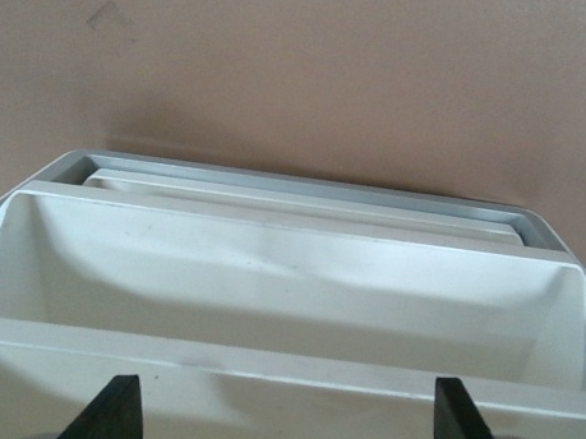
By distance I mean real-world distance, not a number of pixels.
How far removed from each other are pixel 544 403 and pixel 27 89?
0.31 m

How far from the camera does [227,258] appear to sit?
9.00 inches

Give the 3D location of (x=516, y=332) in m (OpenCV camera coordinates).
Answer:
(0.106, 0.054, 0.229)

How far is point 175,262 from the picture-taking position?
0.763 ft

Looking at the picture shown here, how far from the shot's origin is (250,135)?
296 mm

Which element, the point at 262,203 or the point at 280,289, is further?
the point at 262,203

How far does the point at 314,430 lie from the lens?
0.18m

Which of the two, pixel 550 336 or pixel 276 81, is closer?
pixel 550 336

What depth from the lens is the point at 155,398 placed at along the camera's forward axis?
0.17 metres

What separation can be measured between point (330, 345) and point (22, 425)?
13.3 cm

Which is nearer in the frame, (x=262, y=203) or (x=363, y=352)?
(x=363, y=352)

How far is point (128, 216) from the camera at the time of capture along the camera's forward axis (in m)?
0.22

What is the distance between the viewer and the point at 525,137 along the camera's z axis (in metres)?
0.28

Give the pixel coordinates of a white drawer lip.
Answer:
(291, 347)

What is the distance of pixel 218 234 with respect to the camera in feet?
0.73

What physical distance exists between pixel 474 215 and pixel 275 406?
0.18 meters

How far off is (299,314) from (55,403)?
10.8 cm

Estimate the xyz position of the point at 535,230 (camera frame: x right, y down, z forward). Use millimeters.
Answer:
(139, 6, 275)
